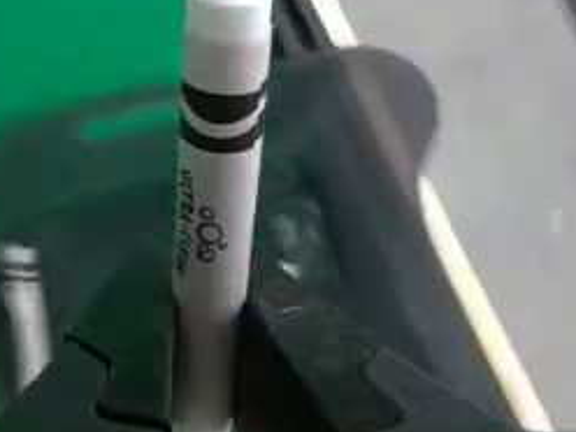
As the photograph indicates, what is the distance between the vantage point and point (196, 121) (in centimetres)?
7.3

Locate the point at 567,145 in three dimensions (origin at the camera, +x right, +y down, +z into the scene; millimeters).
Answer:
(365, -97, 1081)

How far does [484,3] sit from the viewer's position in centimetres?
107.0

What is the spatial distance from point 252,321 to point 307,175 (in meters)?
0.191

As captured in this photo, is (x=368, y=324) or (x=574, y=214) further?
(x=574, y=214)

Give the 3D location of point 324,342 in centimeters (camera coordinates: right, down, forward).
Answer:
(0.3, 1.3, 7.9)

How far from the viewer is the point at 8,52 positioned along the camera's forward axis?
0.254 m

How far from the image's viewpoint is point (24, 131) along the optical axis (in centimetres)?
25.0

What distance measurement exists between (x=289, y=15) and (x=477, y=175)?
0.772m

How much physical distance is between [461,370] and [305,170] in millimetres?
83

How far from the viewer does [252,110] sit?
0.073 metres

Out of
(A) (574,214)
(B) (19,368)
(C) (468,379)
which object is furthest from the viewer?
(A) (574,214)

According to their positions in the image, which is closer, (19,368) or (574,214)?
(19,368)

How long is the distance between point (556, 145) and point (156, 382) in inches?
42.26

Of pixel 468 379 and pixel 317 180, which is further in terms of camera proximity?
pixel 317 180

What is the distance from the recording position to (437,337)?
0.839 ft

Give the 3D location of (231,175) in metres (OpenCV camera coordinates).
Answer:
(-0.006, -0.004, 0.075)

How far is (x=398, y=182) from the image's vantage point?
0.233 metres

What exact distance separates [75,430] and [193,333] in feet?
0.098

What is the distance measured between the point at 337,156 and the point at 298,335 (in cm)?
18.4

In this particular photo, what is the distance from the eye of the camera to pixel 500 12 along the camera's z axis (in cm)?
107.7

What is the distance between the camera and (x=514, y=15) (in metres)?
1.088

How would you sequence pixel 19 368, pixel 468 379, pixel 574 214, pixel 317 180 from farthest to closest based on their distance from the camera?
pixel 574 214 > pixel 317 180 > pixel 468 379 > pixel 19 368
